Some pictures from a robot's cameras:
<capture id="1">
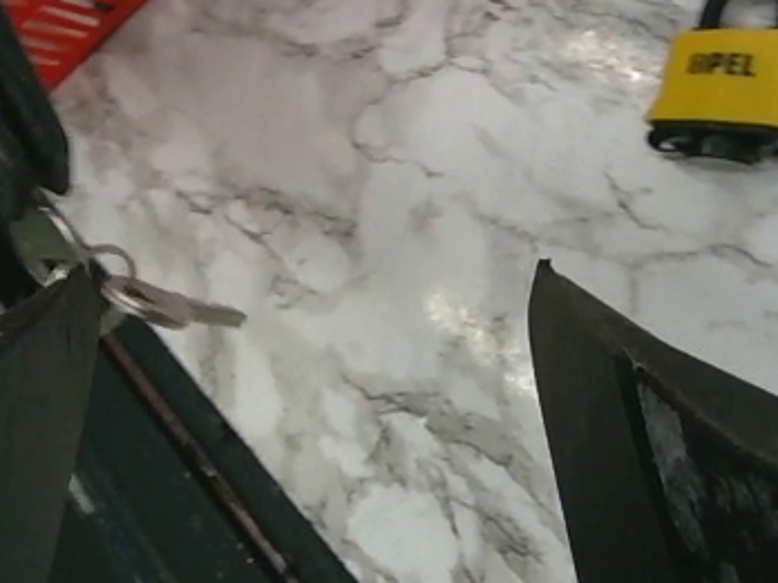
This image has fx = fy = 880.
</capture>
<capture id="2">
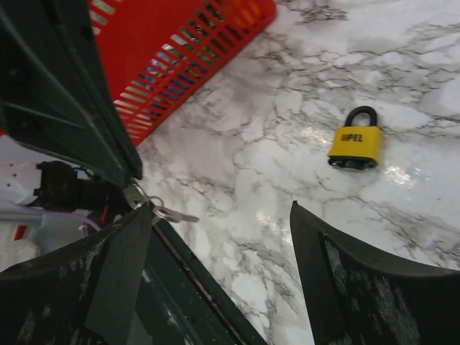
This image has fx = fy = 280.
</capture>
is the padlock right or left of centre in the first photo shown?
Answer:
Right
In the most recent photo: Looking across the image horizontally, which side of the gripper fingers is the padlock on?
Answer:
Right
